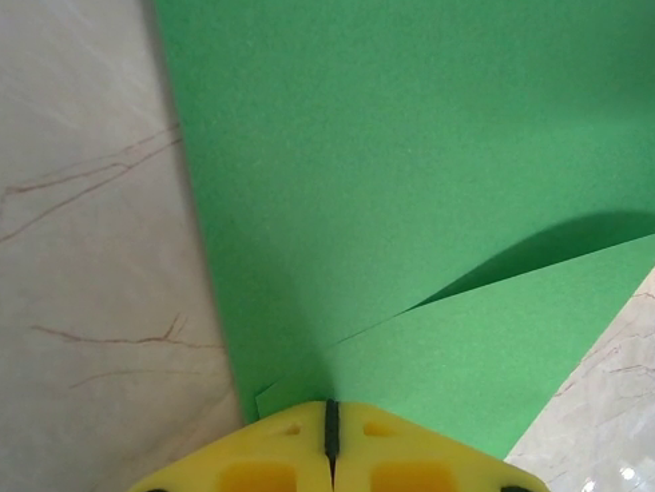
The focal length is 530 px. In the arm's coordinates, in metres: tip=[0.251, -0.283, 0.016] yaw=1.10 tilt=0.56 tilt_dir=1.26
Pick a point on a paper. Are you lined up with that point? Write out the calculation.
Paper: pixel (420, 96)
Where the gripper would land: (325, 424)
Offset right in the image ≈ 0.016 m
Offset up in the image ≈ 0.056 m
Image right, in the arm's axes = (cos(yaw), sin(yaw)) = (cos(1.10), sin(1.10)) = (0.454, 0.891)
Image up, in the arm's axes = (-sin(yaw), cos(yaw)) = (-0.891, 0.454)
Move = offset right * image right + offset up * image up = 0.016 * (0.454, 0.891) + 0.056 * (-0.891, 0.454) = (-0.043, 0.040) m
Goal = tip + move = (0.251, -0.283) + (-0.043, 0.040) = (0.208, -0.243) m
Distance to move = sqrt((-0.043)^2 + 0.040^2) = 0.059 m
Lined up (within 0.02 m)? 0.059 >= 0.02, so no
